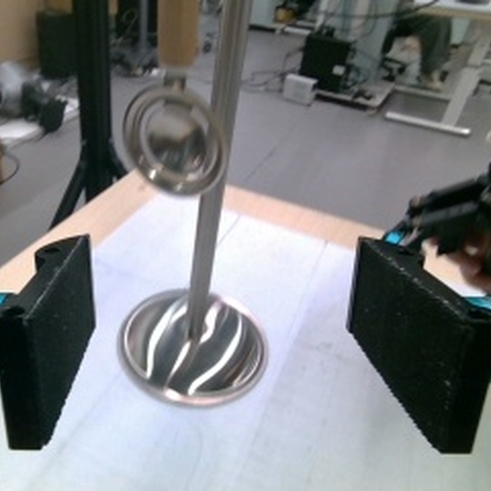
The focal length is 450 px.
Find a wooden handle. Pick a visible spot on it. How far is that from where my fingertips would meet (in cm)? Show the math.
Where the fingertips would meet: at (218, 274), depth ~ 11.4 cm
Wooden handle: at (174, 56), depth ~ 24.1 cm
Forward = object depth - fingertip depth = 24.1 - 11.4 = 12.7 cm
Right of the fingertips ~ -1.3 cm
Down from the fingertips ~ -11.0 cm
Distance = sqrt(forward**2 + right**2 + down**2) = sqrt(12.7**2 + (-1.3)**2 + (-11.0)**2) = 16.9 cm
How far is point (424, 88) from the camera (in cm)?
333.8
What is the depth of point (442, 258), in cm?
61.0
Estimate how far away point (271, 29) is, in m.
4.595
